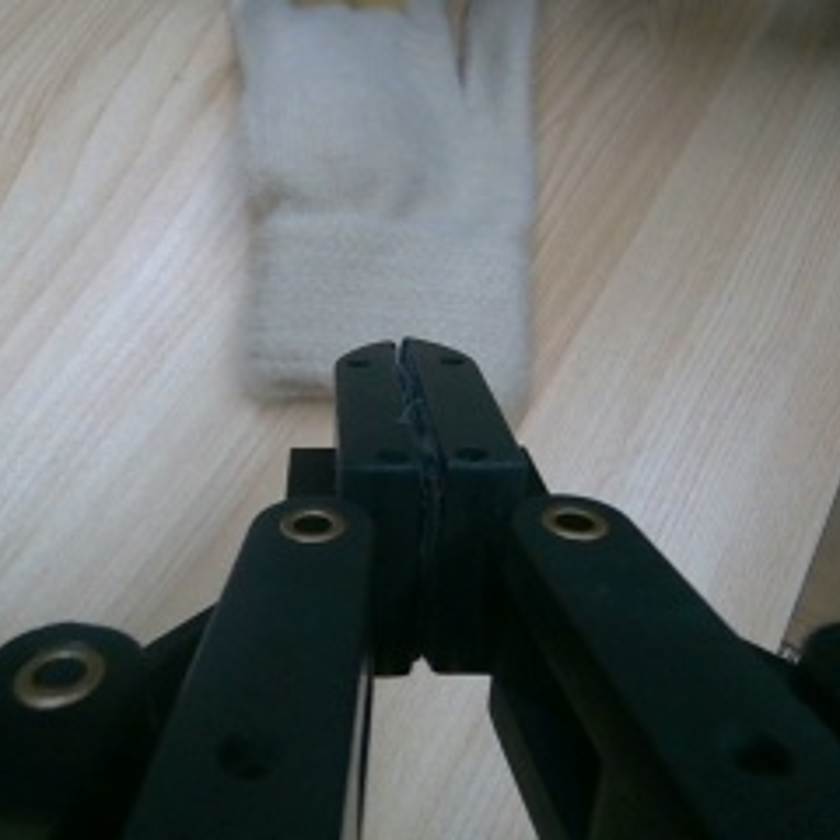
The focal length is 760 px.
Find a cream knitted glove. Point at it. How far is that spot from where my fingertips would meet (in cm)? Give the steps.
Where the fingertips would meet: pixel (414, 433), depth ≈ 11.2 cm
Cream knitted glove: pixel (390, 148), depth ≈ 24.3 cm
Ahead = object depth - fingertip depth = 24.3 - 11.2 = 13.1 cm
Right of the fingertips ≈ 0.4 cm
Down from the fingertips ≈ -8.9 cm
Total distance = √(ahead² + right² + down²) = √(13.1² + 0.4² + (-8.9)²) = 15.8 cm
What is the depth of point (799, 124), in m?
0.261
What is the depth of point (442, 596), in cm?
8.7
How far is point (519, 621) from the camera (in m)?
0.078
